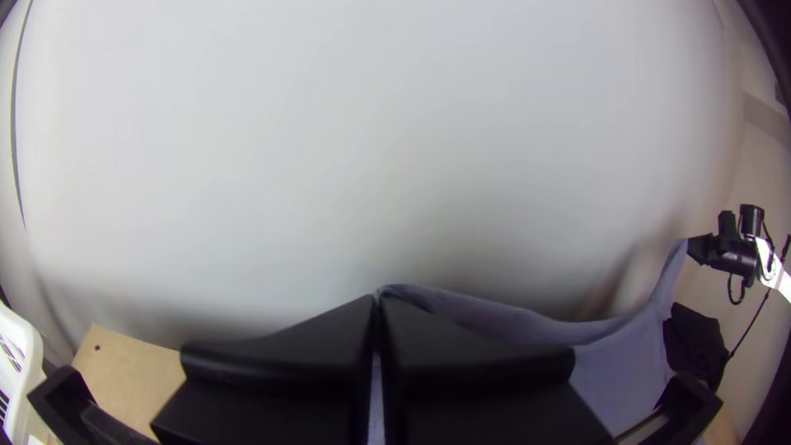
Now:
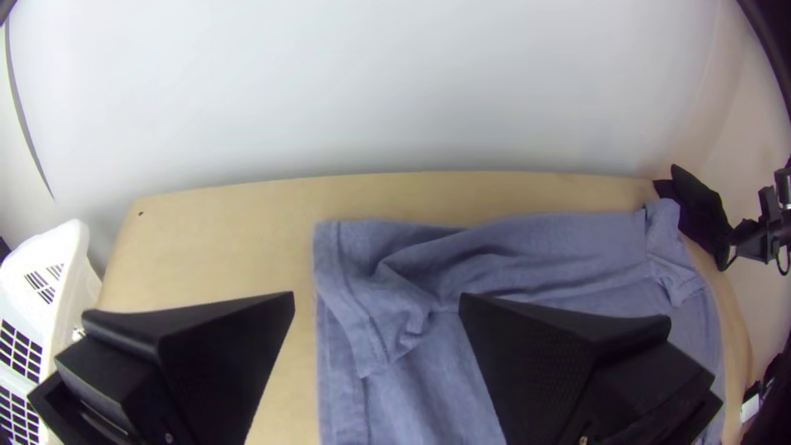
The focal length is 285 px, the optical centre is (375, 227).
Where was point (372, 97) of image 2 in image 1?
[369, 269]
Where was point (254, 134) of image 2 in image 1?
[233, 283]
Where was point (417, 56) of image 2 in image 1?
[428, 228]
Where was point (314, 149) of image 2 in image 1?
[297, 311]
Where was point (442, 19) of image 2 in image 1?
[463, 185]
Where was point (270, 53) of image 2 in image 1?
[260, 200]
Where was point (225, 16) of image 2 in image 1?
[214, 139]
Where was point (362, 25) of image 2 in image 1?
[371, 186]
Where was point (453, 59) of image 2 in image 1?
[467, 232]
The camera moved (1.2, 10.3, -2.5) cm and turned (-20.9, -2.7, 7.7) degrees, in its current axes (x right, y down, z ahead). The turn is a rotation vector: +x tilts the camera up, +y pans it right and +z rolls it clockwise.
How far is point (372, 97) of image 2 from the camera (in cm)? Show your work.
Same point in image 1: (369, 269)
Lens distortion: too large to triangulate
Depth by eye ≈ 35.9 cm
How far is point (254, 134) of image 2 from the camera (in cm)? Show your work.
Same point in image 1: (233, 283)
Lens distortion: too large to triangulate
Depth by eye ≈ 36.0 cm
